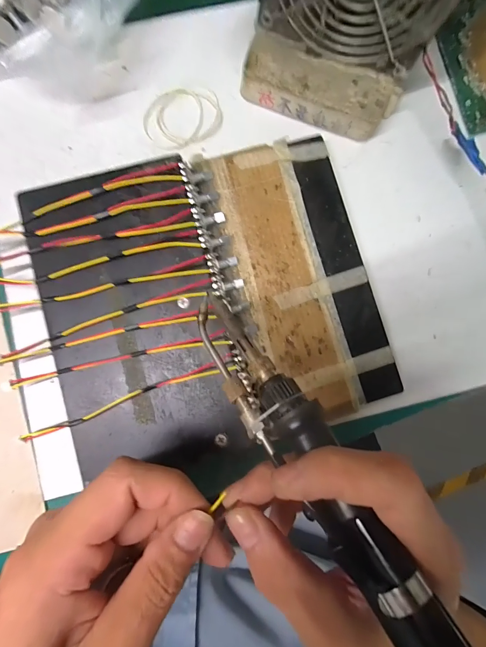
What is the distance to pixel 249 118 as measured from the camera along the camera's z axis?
0.253 m

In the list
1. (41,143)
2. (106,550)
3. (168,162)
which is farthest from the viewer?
(41,143)

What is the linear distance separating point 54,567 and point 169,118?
286mm

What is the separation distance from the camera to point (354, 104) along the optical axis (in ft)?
0.773

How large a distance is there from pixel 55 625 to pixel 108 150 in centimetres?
28.2

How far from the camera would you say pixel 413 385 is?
0.236 metres

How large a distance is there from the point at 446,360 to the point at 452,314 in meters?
0.036

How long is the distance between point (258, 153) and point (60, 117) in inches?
6.27

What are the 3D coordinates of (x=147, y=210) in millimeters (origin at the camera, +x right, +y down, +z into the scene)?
(-66, -78, 217)

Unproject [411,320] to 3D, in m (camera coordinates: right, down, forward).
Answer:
(0.131, -0.003, 0.245)

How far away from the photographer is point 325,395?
226 mm

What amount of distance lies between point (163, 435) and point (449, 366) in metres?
0.217

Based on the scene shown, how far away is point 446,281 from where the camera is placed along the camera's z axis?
0.249 meters

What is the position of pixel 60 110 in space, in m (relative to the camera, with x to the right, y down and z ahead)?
(-0.145, -0.169, 0.249)

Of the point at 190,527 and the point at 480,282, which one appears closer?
the point at 190,527

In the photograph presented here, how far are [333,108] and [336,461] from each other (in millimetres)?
247

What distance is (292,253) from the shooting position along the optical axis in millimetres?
235

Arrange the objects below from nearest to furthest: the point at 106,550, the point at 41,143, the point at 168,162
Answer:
the point at 106,550 → the point at 168,162 → the point at 41,143

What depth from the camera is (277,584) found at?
4.98 inches

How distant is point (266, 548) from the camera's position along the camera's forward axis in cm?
13.1

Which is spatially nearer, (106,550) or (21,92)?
(106,550)

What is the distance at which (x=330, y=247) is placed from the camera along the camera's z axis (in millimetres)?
236
